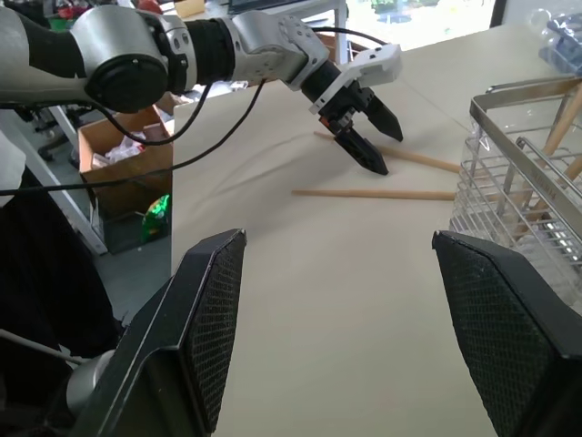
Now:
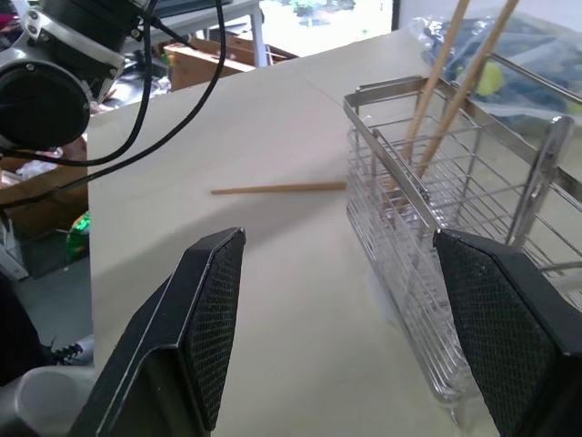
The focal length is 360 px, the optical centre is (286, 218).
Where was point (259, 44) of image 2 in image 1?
[341, 40]
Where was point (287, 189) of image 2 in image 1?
[376, 196]
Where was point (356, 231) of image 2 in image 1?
hidden
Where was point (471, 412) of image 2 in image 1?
out of view
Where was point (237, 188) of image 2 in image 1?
[322, 191]
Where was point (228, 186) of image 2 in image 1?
[312, 187]
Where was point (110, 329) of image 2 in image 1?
hidden
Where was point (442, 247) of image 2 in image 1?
on the gripper
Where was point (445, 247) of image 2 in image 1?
on the gripper
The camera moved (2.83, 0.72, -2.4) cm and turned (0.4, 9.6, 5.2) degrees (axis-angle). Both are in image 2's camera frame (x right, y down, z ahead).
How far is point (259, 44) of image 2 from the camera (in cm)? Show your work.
Same point in image 1: (341, 40)
Lens distortion: small
Without the rotation = (341, 40) rotated by (-0.4, -9.6, -5.2) degrees = (264, 43)
Shift in x = 264 - 259 = 5 px, too small to triangulate
Depth by eye ~ 135.0 cm
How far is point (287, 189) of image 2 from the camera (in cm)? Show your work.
Same point in image 1: (376, 196)
Lens distortion: small
Without the rotation = (376, 196) rotated by (-0.4, -9.6, -5.2) degrees = (312, 194)
Shift in x = 312 - 287 = 25 px
Pixels from centre = 312 - 286 = 26 px
Depth = (focal length * move right - pixels from centre * move ahead) / shift = (360 * 2.83 - 26 * (-2.4)) / 25 = (1018.8 - (-62.4)) / 25 = 1081.2 / 25 = 43.2 cm
